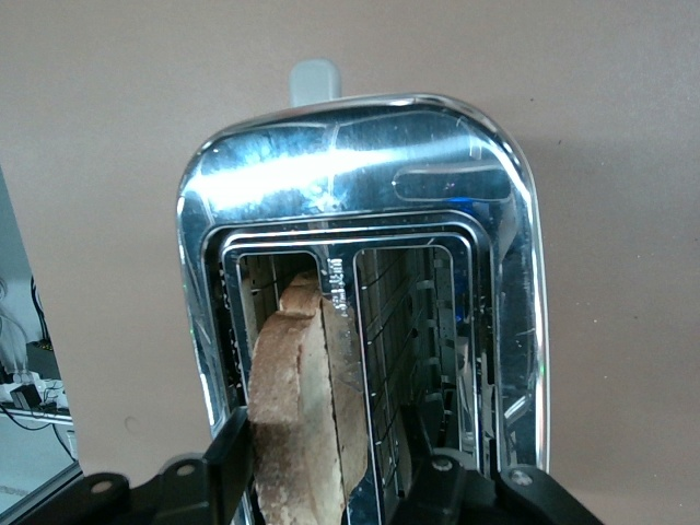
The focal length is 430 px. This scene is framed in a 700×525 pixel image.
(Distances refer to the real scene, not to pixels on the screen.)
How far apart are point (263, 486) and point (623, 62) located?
0.320m

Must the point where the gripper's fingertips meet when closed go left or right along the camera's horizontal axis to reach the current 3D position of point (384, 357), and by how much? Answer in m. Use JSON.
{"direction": "right", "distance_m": 0.024}

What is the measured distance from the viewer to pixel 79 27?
381 mm

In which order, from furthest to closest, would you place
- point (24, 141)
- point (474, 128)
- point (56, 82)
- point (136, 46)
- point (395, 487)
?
point (24, 141) > point (56, 82) > point (136, 46) > point (395, 487) > point (474, 128)

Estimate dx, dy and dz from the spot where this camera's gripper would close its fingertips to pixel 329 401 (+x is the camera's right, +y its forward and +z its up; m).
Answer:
(0.001, 0.009, 0.007)

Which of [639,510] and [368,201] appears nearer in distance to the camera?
[368,201]

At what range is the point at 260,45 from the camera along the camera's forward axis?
33.9cm

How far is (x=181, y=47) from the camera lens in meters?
0.358

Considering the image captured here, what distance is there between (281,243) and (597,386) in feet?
0.938

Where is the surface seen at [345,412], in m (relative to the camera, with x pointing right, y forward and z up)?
(-0.004, 0.178, -0.061)

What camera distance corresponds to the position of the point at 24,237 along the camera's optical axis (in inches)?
18.07

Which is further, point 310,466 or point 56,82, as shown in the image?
point 56,82

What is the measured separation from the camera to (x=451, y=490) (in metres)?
0.102

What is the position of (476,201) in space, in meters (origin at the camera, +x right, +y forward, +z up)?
(0.041, 0.143, 0.022)

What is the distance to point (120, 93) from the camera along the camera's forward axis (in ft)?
1.260

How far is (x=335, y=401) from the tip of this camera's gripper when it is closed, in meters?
0.013

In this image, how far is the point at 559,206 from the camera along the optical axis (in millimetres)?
303

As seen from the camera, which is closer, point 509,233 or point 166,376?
point 509,233

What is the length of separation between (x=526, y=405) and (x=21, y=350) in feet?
6.390

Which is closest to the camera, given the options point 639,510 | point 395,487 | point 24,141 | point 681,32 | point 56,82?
point 395,487

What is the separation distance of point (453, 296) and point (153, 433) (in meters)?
0.450

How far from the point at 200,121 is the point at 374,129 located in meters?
0.274

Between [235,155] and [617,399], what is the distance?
32.8 cm

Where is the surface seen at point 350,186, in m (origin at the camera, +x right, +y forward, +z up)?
(-0.001, 0.153, 0.029)

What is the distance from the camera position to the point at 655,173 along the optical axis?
28.2 centimetres

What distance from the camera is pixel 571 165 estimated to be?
0.969 ft

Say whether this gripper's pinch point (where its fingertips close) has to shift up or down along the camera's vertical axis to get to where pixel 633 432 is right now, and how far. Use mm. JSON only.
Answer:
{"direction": "down", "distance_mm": 66}
